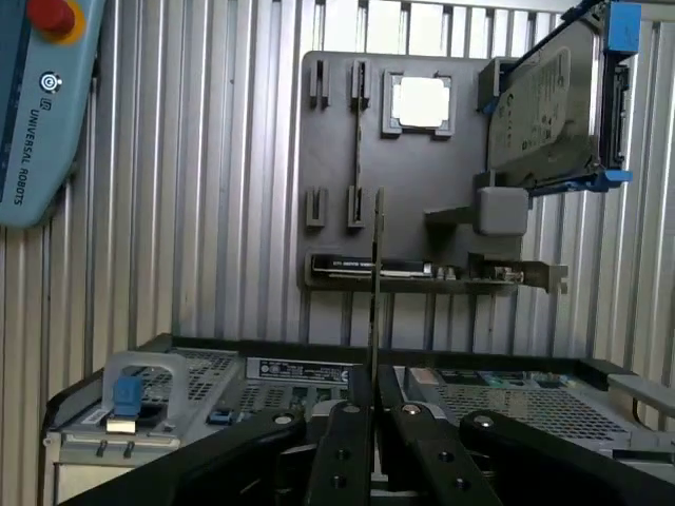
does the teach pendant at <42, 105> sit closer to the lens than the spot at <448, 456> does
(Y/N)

N.

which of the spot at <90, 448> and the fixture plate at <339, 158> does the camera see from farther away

fixture plate at <339, 158>

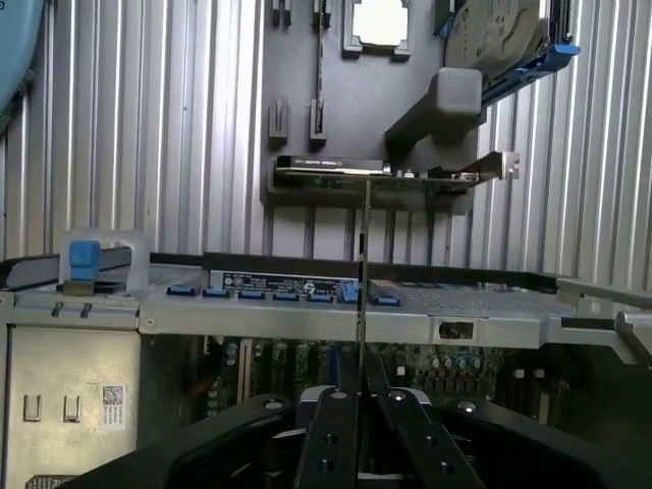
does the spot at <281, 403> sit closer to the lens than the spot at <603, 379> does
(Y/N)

Y.

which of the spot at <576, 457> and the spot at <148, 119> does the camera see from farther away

spot at <148, 119>

